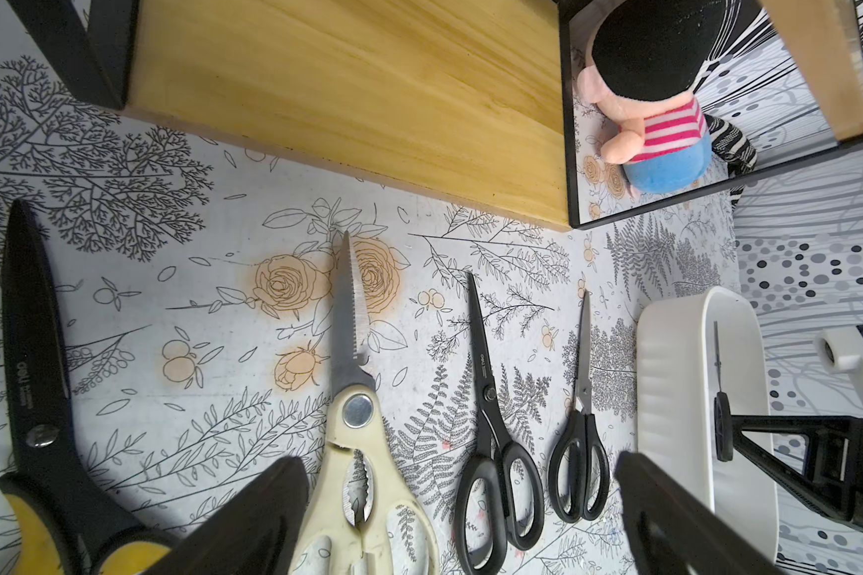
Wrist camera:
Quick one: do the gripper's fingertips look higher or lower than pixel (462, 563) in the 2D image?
higher
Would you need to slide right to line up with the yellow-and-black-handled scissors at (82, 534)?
no
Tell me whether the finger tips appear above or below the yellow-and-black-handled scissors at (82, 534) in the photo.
above
